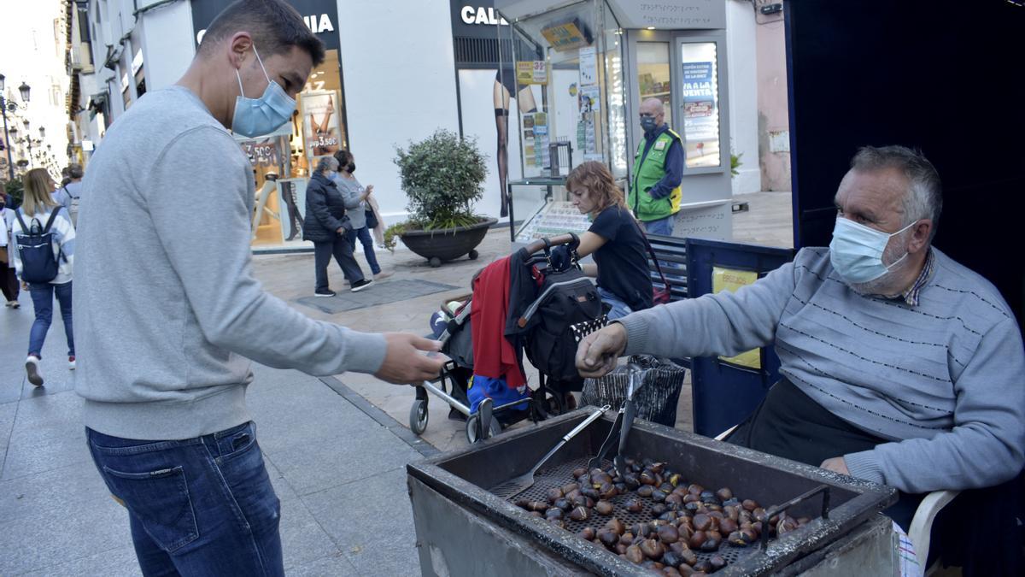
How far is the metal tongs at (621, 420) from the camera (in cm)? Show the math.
Opposite edges: (628, 364), (598, 468)
Real size ≈ 31.6 cm
Apparent size = √((628 - 598)² + (468 - 364)²) = 108 px
Focal length ≈ 820 px
Depth = focal length × real size / apparent size = 820 × 31.6 / 108 = 239.9 cm
